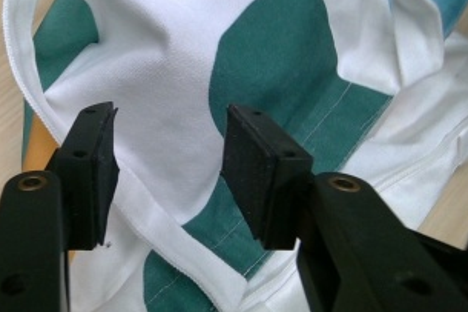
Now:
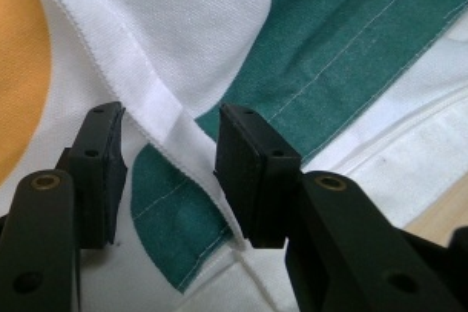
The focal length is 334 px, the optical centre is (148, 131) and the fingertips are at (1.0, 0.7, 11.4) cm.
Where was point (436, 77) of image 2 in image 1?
[366, 172]
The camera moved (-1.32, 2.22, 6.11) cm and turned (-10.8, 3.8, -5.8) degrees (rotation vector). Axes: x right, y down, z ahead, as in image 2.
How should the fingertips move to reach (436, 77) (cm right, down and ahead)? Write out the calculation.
Match in image 1: (366, 172)
Lens distortion: small
Without the rotation = (366, 172) rotated by (10.8, -3.8, 5.8) degrees = (332, 128)
Parallax in x = 332 − 436 = -104 px
Pixels from centre = 332 − 148 = 184 px
Depth = (focal length × move right − pixels from centre × move ahead) / parallax = (334 × (-1.32) − 184 × 6.11) / (-104) = (-440.88 − 1124.24) / (-104) = -1565.12 / (-104) = 15.0 cm
Right of the camera ≈ 13.1 cm
Down from the camera ≈ -2.4 cm
From the fingertips = (right, down, depth) − fingertips = (13.1, -2.4, 15.0) − (1.0, 0.7, 11.4) = (12.1, -3.1, 3.6) cm
Would closing now pinch that exact spot? no
